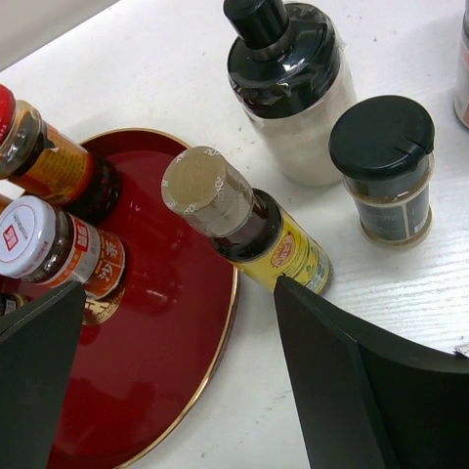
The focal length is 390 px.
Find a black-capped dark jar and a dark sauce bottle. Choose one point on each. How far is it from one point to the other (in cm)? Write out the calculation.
Black-capped dark jar: at (381, 141), depth ≈ 16.0 cm
Dark sauce bottle: at (253, 234), depth ≈ 16.6 cm
Gap across the image ≈ 6.6 cm
Depth gap = 16.6 - 16.0 = 0.6 cm
Straight-line distance = √(gap across the image² + depth gap²) = √(6.6² + 0.6²) = 6.6 cm
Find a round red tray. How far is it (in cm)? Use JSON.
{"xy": [153, 339], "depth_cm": 30.4}
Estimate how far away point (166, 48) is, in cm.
42.1
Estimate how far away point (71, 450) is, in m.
0.307
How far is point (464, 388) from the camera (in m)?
0.046
